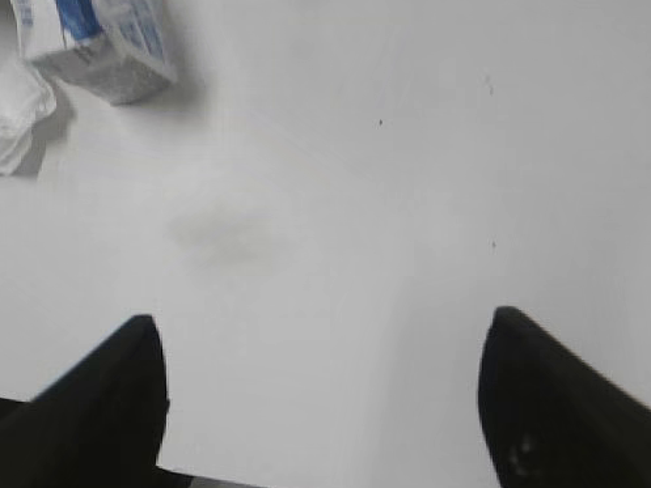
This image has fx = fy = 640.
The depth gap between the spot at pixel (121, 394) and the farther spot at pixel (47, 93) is 25 cm.
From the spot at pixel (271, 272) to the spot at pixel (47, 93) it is 15 cm.
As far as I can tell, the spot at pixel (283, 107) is 35 cm from the camera.
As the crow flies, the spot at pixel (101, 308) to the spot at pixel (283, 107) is 15 cm.
